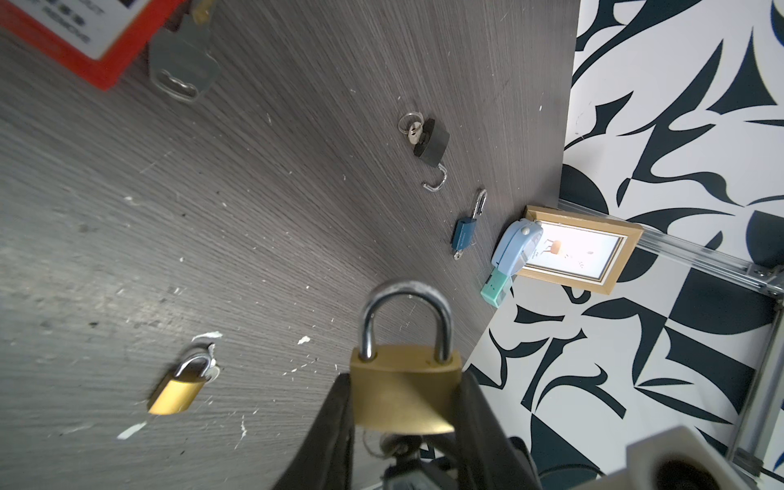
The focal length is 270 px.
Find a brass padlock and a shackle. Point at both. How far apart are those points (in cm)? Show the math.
Brass padlock: pixel (404, 378), depth ≈ 8.5 cm
Shackle: pixel (393, 288), depth ≈ 7.9 cm
Offset in the image plane ≈ 2.7 cm
Depth offset = 8.5 - 7.9 = 0.6 cm
Total distance = √(offset in the image plane² + depth offset²) = √(2.7² + 0.6²) = 2.8 cm
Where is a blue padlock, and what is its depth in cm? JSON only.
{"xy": [466, 223], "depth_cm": 34.4}
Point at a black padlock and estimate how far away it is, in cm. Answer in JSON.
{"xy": [431, 147], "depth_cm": 23.8}
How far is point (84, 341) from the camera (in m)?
0.128
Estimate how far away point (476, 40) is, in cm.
24.8
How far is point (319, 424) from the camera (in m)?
0.069
